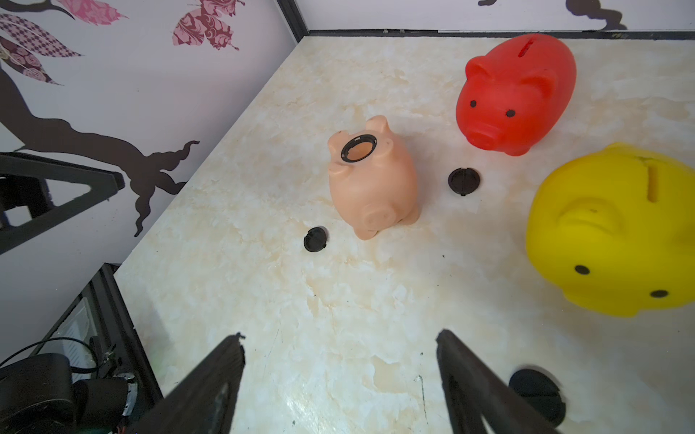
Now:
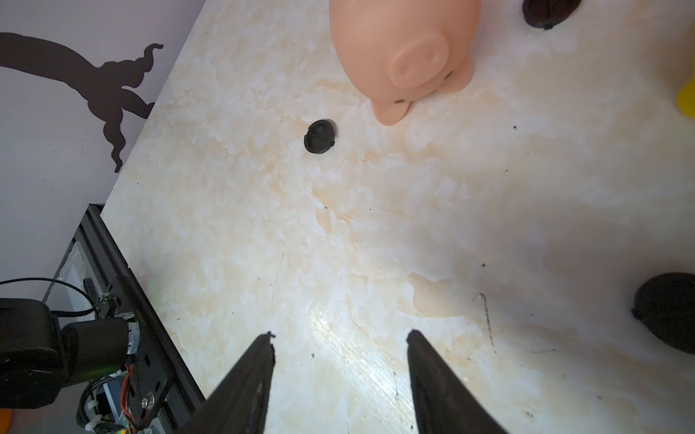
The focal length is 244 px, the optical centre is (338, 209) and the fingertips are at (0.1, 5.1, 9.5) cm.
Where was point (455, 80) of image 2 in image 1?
[406, 220]
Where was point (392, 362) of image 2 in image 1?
[355, 429]
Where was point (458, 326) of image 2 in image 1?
[404, 401]
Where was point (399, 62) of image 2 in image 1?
[367, 217]
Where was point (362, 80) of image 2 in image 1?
[347, 217]
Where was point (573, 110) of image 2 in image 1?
[476, 251]
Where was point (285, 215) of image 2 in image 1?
[283, 297]
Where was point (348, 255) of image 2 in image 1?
[329, 337]
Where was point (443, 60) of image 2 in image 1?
[393, 218]
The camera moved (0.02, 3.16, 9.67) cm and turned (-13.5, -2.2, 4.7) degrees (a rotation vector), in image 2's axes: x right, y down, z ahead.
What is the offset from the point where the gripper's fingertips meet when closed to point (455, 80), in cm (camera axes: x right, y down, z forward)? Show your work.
Same point in image 1: (406, 220)
Lens distortion: small, but non-square pixels can throw off triangulation
Estimated depth ≈ 20.2 cm
Right of the camera ≈ 9.7 cm
Down from the camera ≈ -10.0 cm
From the fingertips = (right, down, depth) − fingertips = (9.7, -10.0, 20.2) − (0.1, 5.1, 9.5) = (9.6, -15.1, 10.7) cm
Would the fingertips close on that exact spot? no
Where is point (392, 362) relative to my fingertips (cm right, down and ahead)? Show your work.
Same point in image 1: (355, 429)
Lens distortion: small, but non-square pixels can throw off triangulation
Estimated depth ≈ 18.8 cm
Right of the camera ≈ 4.2 cm
Down from the camera ≈ 11.1 cm
From the fingertips = (right, down, depth) − fingertips = (4.2, 11.1, 18.8) − (0.1, 5.1, 9.5) = (4.1, 6.0, 9.3) cm
Would the fingertips close on that exact spot? no
